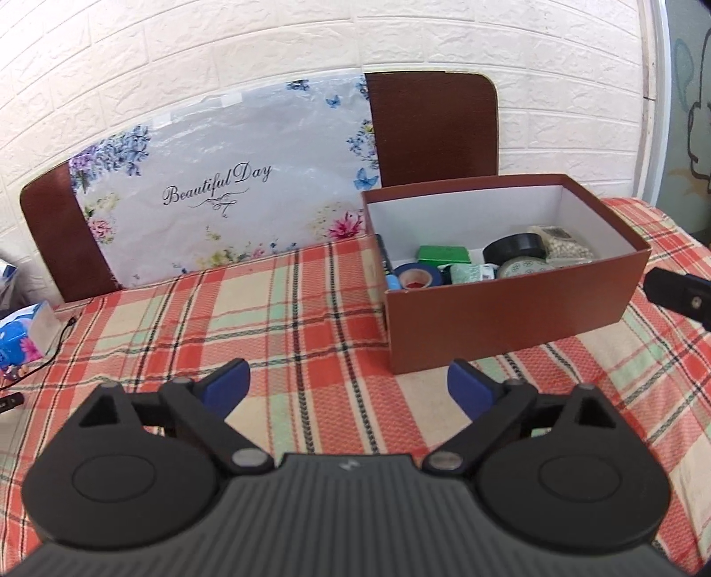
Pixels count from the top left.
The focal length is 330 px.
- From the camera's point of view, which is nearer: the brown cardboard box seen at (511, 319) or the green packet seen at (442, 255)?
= brown cardboard box
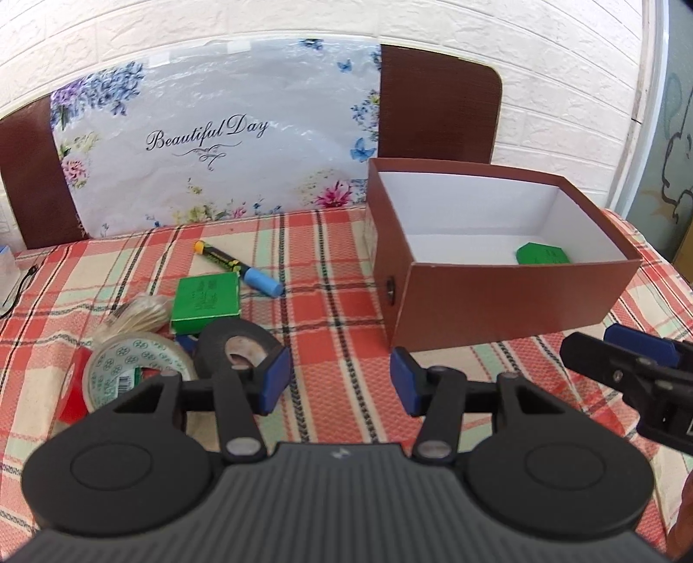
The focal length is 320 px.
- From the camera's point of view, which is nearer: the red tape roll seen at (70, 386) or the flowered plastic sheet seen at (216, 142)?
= red tape roll
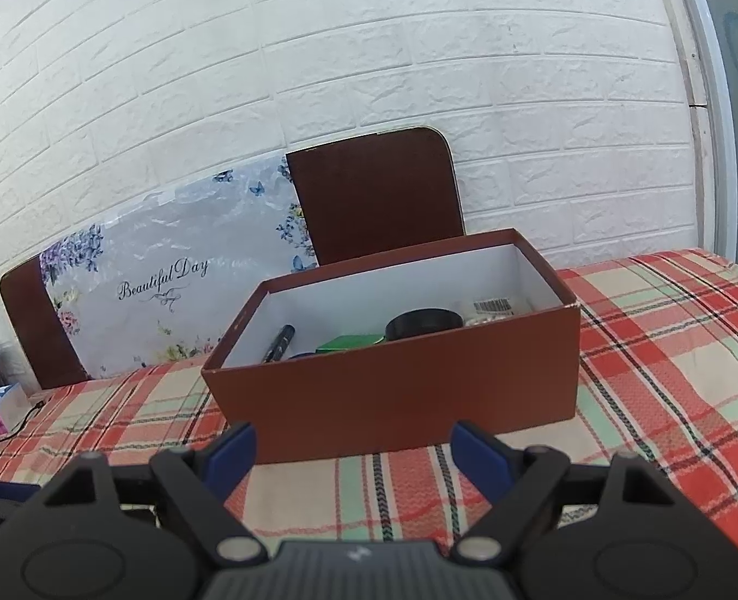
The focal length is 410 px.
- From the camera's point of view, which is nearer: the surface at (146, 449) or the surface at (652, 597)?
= surface at (652, 597)
